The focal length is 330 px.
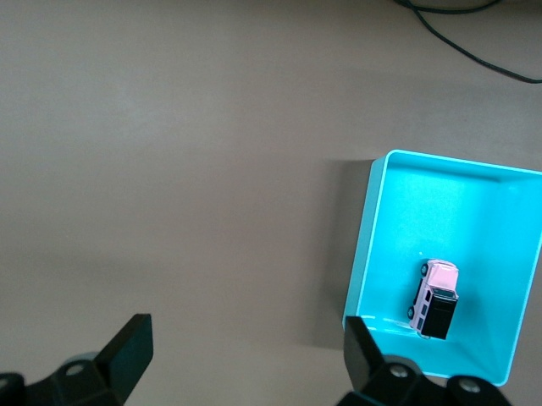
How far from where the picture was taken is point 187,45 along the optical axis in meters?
0.536

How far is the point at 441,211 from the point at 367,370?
51.4cm

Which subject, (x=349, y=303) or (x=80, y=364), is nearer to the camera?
(x=80, y=364)

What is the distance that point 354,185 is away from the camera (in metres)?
0.556

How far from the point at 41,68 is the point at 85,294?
1.301 feet

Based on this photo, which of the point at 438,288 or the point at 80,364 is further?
the point at 438,288

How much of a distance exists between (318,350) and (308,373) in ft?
0.155

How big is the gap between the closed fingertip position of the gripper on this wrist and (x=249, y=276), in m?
0.418

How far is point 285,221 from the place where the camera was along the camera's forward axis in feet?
1.851

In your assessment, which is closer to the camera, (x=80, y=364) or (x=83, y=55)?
(x=80, y=364)

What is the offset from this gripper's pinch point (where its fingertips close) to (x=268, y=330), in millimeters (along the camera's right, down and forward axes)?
(3, 166, 421)

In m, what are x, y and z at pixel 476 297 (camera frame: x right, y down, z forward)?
(0.344, 0.158, 0.550)

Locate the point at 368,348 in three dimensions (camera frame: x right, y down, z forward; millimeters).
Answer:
(35, 53, 119)

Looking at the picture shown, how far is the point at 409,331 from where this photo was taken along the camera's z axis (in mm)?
582

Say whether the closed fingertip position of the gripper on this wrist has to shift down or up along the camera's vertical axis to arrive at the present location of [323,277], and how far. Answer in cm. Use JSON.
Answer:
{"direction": "down", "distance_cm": 6.9}

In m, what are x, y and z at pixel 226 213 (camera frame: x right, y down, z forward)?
(-0.080, 0.016, 0.564)

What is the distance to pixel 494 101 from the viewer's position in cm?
53.8

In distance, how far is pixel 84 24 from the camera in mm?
535

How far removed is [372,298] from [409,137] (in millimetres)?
285

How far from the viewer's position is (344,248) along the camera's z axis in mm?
568

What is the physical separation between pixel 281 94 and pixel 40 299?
0.563 m

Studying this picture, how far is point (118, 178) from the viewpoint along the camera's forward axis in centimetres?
56.1

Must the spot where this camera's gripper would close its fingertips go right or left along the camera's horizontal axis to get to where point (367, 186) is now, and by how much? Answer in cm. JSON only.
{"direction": "right", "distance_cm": 17.0}

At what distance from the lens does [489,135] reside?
1.785 ft

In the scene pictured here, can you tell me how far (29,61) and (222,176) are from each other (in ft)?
1.229
